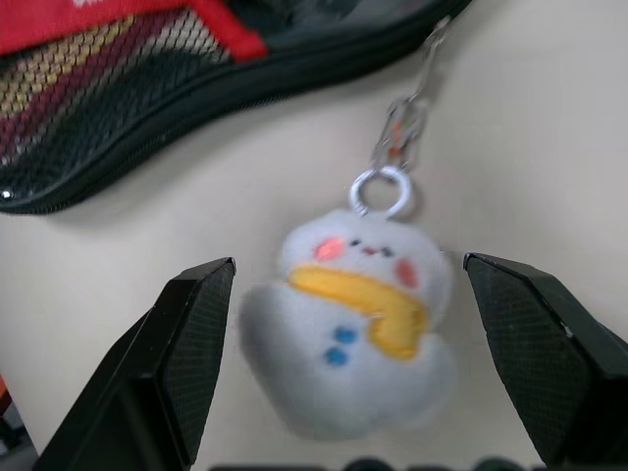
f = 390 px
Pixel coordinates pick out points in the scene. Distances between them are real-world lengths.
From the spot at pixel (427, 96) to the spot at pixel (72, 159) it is 13 centimeters.
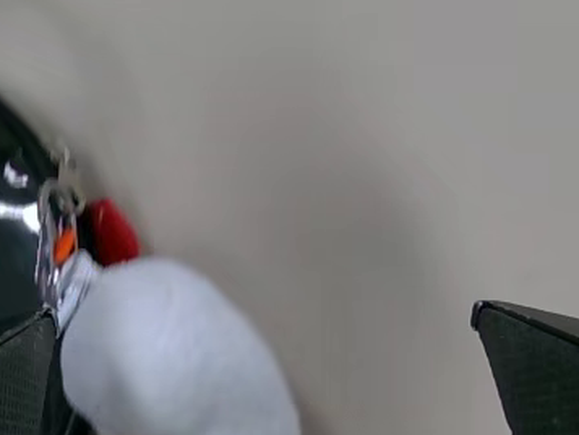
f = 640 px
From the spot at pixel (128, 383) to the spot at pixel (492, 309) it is 7 centimeters.
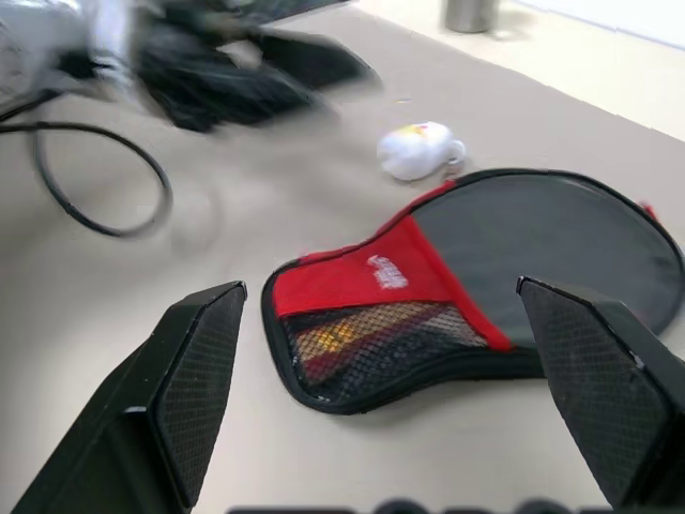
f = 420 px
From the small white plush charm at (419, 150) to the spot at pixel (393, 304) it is 15 centimeters.
